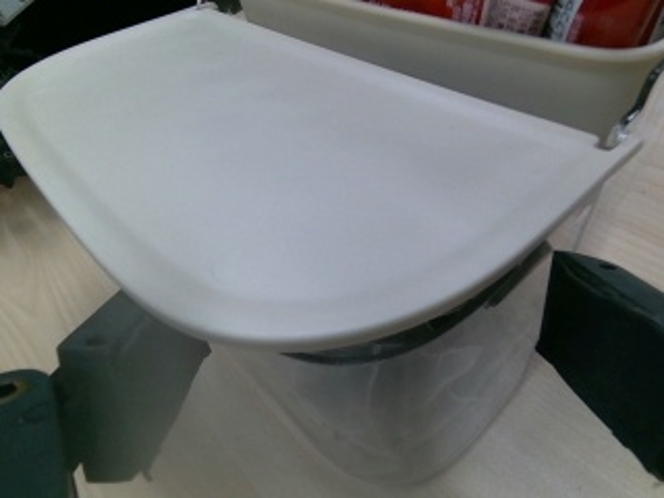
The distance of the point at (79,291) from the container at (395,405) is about 22.3 cm.
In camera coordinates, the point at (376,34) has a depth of 11.2 cm.
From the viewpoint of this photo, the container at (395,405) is 10.8 cm away.
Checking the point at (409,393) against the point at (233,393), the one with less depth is the point at (409,393).
